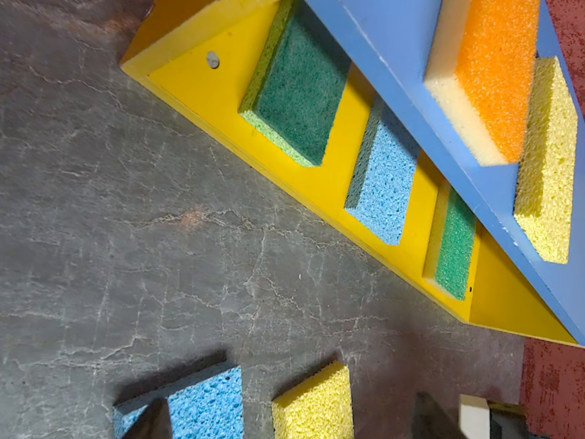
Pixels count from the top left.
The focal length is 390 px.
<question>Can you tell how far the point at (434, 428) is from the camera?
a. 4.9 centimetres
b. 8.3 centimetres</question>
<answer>b.</answer>
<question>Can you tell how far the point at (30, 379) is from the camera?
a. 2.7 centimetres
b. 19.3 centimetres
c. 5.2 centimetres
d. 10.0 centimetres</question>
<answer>b.</answer>
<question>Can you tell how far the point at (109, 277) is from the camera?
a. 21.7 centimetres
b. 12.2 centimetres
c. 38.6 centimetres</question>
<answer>a.</answer>
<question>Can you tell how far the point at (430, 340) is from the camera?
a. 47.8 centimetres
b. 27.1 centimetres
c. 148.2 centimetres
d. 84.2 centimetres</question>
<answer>a.</answer>
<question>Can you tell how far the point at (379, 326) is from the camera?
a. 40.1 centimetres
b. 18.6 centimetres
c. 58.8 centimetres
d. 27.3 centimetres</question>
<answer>a.</answer>
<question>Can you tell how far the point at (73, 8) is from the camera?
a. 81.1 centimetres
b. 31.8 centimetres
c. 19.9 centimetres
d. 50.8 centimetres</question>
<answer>c.</answer>
